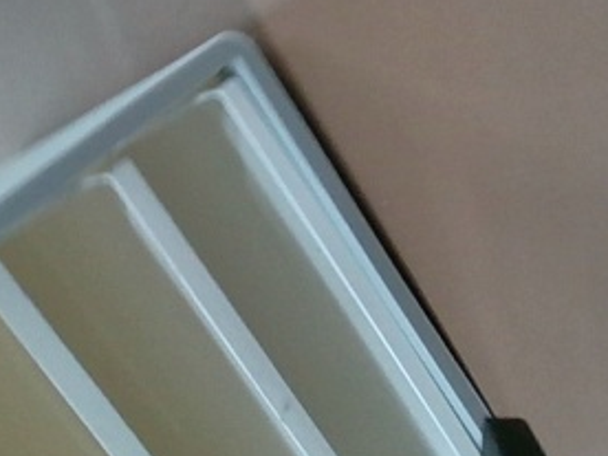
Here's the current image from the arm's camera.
Input: Give me the range from the camera to the point at (364, 188). A rough figure will do.
Output: Looks like 41 centimeters.
Input: Give me the range from the camera to the point at (294, 60). A rough figure will do.
Output: Looks like 39 centimeters.
Input: Give me the range from the camera to the point at (545, 31). A rough figure will do.
Output: Looks like 29 centimeters.
Input: Give me the range from the camera to the point at (95, 69). A rough figure will do.
Output: Looks like 50 centimeters.
Input: Give me the range from the camera to the point at (485, 91). A rough figure will do.
Output: Looks like 32 centimeters.
Input: Give me the range from the camera to the point at (604, 82). A rough figure will do.
Output: Looks like 29 centimeters.
